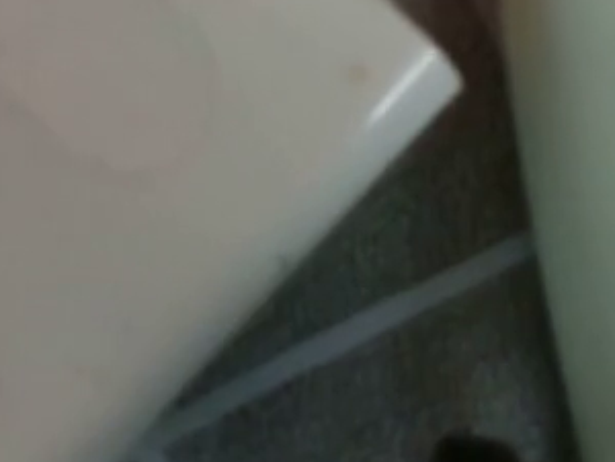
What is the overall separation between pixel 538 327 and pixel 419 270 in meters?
0.014

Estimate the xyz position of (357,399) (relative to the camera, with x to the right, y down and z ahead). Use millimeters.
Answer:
(5, 18, 133)

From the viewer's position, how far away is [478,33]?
0.130m

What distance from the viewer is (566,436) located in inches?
5.35

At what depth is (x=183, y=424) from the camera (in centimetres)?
13.1

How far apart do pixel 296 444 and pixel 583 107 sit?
0.046 m

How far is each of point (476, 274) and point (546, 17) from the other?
0.097ft

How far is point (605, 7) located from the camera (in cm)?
11.4

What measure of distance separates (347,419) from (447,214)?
0.024 m

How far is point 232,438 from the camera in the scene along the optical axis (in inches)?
5.18

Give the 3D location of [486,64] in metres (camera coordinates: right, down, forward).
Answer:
(0.018, -0.017, 0.130)

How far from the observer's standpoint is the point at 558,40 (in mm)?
116

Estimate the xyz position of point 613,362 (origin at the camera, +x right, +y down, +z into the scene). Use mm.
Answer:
(29, 12, 121)

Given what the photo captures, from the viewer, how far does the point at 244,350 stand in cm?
13.1

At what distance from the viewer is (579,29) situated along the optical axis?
115 millimetres

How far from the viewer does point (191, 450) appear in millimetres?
131

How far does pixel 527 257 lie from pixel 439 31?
0.025 metres
